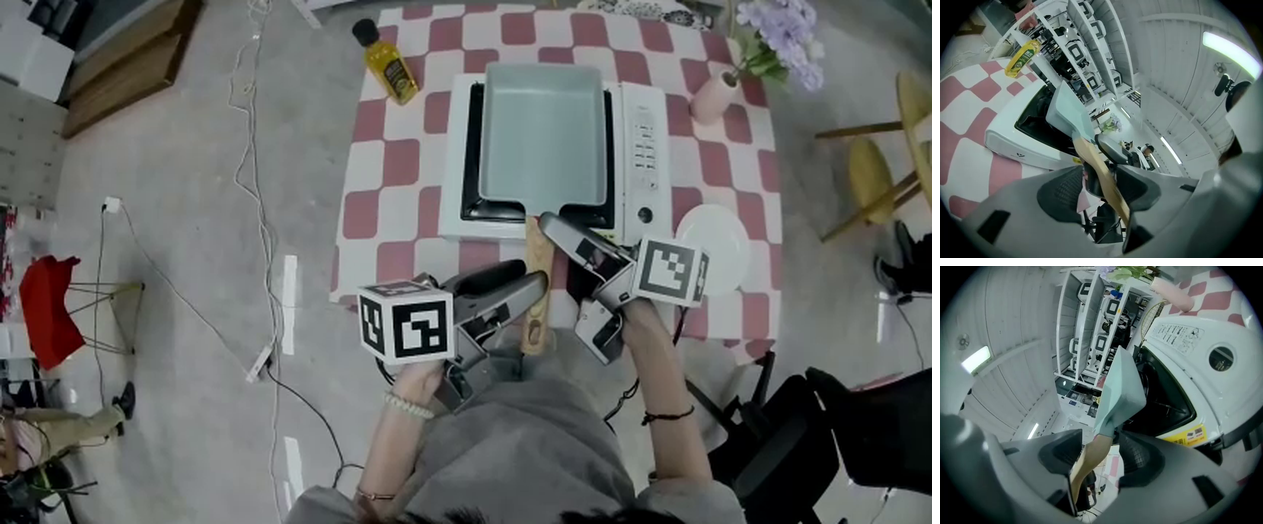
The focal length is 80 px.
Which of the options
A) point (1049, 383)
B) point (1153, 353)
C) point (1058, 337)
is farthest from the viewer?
point (1049, 383)

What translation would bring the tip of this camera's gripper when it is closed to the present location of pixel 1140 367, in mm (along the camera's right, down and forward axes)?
(106, -120, 63)

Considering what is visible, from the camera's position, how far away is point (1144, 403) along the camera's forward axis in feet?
0.24

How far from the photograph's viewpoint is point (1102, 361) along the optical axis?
3.869 ft

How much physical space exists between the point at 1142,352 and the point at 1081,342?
118.0cm

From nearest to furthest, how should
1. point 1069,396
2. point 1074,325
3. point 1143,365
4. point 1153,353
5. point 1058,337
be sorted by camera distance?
point 1153,353, point 1143,365, point 1058,337, point 1074,325, point 1069,396

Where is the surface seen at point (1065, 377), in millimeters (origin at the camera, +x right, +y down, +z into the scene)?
(-775, -377, 1587)

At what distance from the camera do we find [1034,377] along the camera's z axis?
188.8cm

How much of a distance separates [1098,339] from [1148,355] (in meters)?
1.18

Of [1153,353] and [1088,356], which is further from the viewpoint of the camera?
[1088,356]

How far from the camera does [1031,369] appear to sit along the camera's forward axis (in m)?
1.69

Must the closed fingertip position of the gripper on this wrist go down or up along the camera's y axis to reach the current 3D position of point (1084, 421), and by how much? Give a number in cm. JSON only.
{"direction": "down", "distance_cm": 148.3}

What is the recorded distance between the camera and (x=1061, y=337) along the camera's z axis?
1.06 metres

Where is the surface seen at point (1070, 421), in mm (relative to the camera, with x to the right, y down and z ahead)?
(-1632, 1501, 3881)

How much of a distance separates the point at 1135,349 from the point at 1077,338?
4.592 ft

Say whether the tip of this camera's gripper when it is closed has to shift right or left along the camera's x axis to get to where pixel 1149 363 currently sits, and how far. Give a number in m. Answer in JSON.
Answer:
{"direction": "right", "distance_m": 0.110}

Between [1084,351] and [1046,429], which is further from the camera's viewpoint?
[1046,429]

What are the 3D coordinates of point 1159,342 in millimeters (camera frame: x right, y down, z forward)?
(113, -99, 108)

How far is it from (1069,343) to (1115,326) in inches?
43.41

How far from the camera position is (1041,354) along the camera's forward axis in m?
1.80

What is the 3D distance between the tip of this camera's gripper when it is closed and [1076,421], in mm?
4303

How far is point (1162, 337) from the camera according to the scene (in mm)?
99

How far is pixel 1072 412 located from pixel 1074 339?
4.09m

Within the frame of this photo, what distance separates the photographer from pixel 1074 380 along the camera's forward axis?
1.59 meters

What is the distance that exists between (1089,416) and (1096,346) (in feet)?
12.92

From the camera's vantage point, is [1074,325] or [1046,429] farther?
[1046,429]

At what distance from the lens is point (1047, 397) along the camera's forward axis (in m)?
2.95
